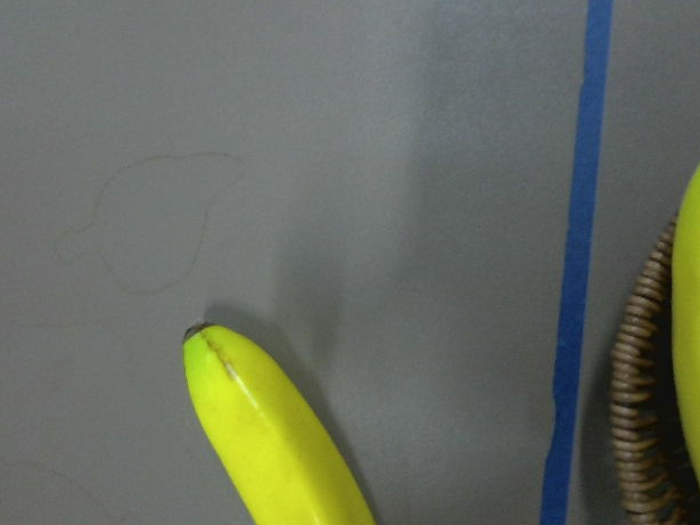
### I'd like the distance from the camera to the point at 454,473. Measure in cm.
Approximately 22.5 centimetres

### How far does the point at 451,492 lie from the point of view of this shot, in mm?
Approximately 225 millimetres

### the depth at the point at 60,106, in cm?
Approximately 27.3 centimetres

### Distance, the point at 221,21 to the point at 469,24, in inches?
Approximately 4.8 inches

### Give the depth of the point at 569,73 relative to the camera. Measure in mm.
Approximately 227 millimetres

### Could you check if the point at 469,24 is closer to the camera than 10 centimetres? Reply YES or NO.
NO

